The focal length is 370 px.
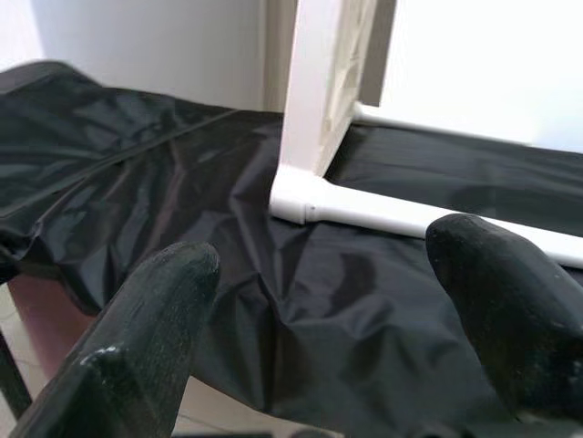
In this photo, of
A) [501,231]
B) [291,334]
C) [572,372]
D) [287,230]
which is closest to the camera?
[572,372]

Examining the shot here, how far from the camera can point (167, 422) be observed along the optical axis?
7.0 cm

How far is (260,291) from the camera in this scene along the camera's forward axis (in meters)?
0.293

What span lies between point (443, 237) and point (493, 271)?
0.073ft

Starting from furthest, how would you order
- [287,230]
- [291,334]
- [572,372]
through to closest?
[287,230], [291,334], [572,372]

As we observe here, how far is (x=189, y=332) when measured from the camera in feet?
0.258

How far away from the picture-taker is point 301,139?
0.379 meters

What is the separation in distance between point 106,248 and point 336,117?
274mm

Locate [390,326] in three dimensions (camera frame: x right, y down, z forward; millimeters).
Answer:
(77, 87, 281)

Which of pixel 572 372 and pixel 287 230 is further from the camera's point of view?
pixel 287 230

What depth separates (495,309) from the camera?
0.072 m

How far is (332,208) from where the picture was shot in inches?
15.01

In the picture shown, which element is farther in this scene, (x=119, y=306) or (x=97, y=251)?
(x=97, y=251)

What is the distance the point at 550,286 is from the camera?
0.064 meters

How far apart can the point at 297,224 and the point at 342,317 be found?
131 millimetres

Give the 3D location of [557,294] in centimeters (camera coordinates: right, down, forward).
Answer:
(4.6, 1.4, 6.2)

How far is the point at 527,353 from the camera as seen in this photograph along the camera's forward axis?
0.064m

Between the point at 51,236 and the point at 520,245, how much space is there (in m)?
0.368

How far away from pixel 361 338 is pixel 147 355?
23.7 cm

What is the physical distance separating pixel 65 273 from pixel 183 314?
0.292 metres

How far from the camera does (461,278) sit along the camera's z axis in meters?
0.086

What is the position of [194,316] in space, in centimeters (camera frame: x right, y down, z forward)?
(-2.1, 2.3, 8.2)
